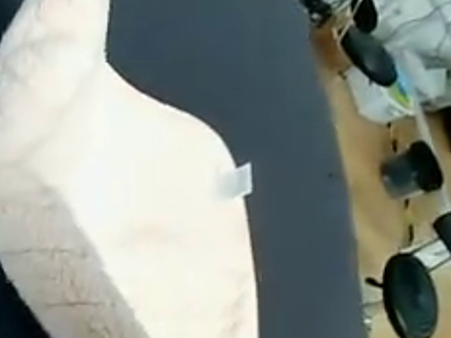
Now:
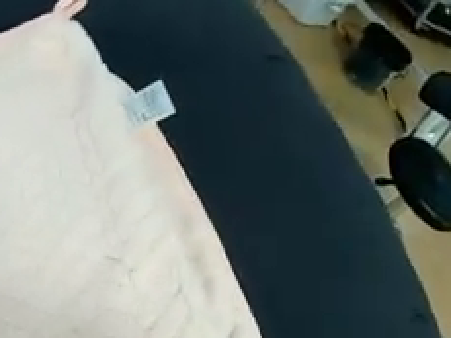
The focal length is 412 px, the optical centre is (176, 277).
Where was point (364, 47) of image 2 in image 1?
[405, 158]
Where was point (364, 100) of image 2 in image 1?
[385, 202]
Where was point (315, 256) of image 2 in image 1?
[306, 330]
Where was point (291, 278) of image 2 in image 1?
out of view
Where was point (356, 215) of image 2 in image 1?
[342, 313]
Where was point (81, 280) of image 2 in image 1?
[171, 292]
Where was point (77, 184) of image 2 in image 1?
[185, 228]
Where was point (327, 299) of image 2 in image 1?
out of view
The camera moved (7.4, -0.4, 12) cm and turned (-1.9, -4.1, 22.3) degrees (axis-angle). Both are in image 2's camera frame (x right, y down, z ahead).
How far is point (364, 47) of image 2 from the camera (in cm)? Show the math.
In image 1: (405, 158)
Lens distortion: too large to triangulate
Depth ≈ 139.3 cm
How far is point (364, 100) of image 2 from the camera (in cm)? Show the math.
In image 1: (385, 202)
Lens distortion: too large to triangulate
Depth ≈ 150.4 cm
